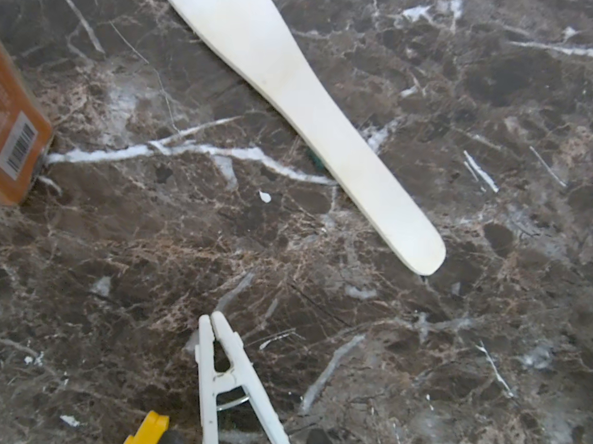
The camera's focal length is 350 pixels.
When the point at column 459, row 267 and the point at column 376, row 392 are compared by camera distance, the farther is the point at column 459, row 267.
From the viewpoint of this photo, the point at column 393, row 367 is 16 cm away.
The point at column 185, row 209 has a depth from the camera of 16 cm.
The distance between the lens and the point at column 353, row 86 is 21 cm.
